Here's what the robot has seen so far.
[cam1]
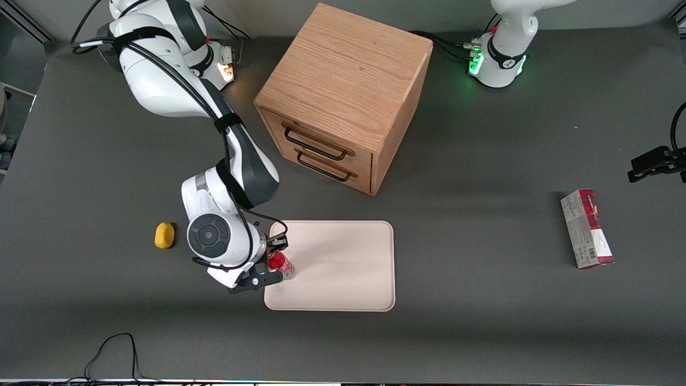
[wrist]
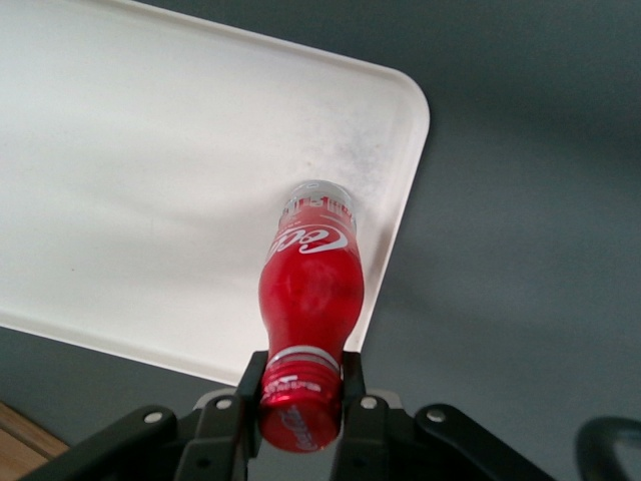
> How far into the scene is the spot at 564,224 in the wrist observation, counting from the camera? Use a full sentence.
In camera coordinates, the spot at 564,224 in the wrist observation has a depth of 28.8 centimeters.
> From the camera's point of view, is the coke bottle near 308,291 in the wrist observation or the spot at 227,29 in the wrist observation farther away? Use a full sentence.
Seen from the camera, of the spot at 227,29 in the wrist observation and the coke bottle near 308,291 in the wrist observation the further one is the spot at 227,29 in the wrist observation.
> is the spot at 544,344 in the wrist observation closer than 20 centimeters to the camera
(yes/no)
No
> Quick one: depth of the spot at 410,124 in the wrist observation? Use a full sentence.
The depth of the spot at 410,124 in the wrist observation is 27.3 centimeters.
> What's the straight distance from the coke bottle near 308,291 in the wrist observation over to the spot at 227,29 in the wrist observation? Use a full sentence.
Measured in 3D, the distance from the coke bottle near 308,291 in the wrist observation to the spot at 227,29 in the wrist observation is 21.1 centimeters.
